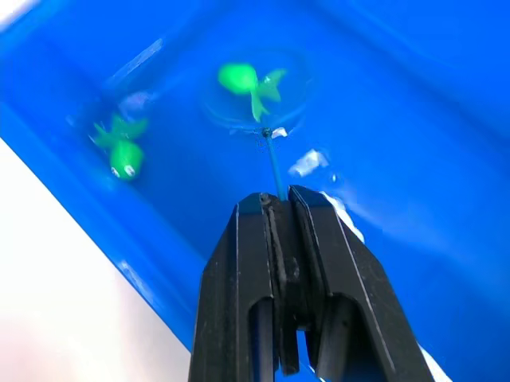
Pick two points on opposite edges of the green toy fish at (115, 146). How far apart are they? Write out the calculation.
Real size ≈ 2.5 cm
Endpoints: (96, 144), (141, 149)
Size in pixels = √((141 − 96)² + (149 − 144)²) = 45 px
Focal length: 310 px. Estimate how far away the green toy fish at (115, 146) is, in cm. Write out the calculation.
Distance = focal length × real size ÷ size in pixels = 310 × 2.5 ÷ 45 = 17.2 cm
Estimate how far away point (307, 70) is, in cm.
17.7
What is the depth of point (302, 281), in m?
0.063
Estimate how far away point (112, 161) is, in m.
0.159
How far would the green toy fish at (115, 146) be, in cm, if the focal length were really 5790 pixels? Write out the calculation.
Distance = focal length × real size ÷ size in pixels = 5790 × 2.5 ÷ 45 = 321.7 cm
